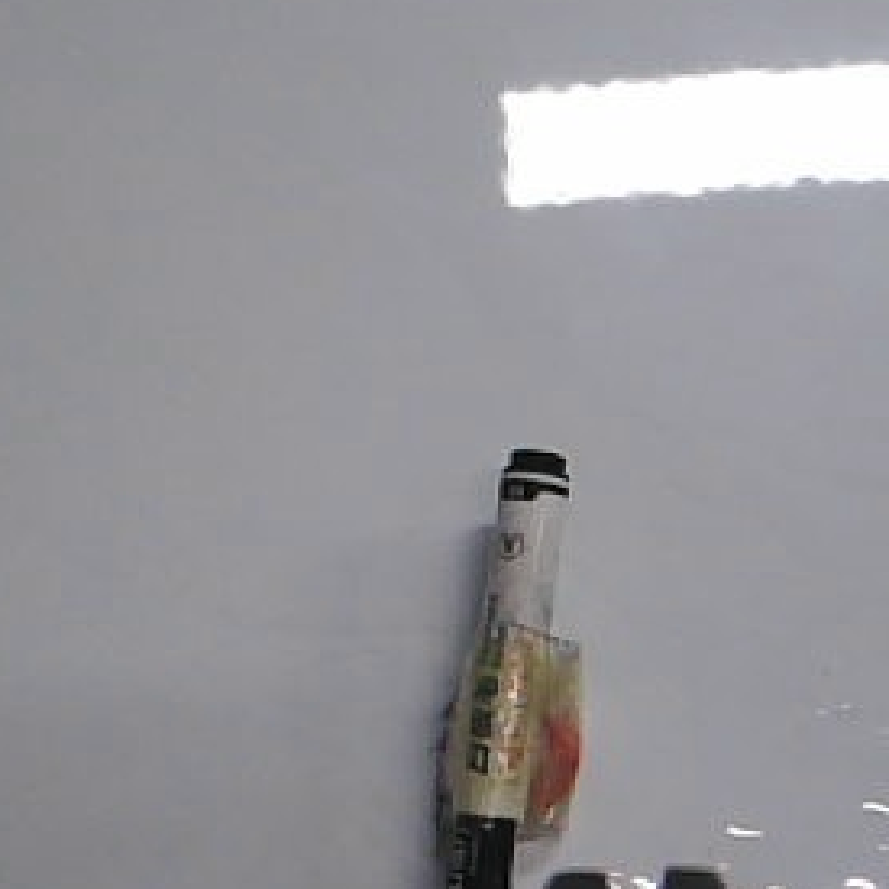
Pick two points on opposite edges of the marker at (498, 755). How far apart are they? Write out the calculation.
Physical size ≈ 1.8 cm
Edges: (452, 749), (535, 760)
Size in pixels = √((535 - 452)² + (760 - 749)²) = 84 px
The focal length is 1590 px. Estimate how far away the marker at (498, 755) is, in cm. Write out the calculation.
Depth = focal length × physical size / size in pixels = 1590 × 1.8 / 84 = 34.1 cm
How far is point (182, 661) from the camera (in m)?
0.356
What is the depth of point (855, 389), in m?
0.388
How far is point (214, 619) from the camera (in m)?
0.359
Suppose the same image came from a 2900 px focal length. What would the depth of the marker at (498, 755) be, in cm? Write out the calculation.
Depth = focal length × physical size / size in pixels = 2900 × 1.8 / 84 = 62.1 cm
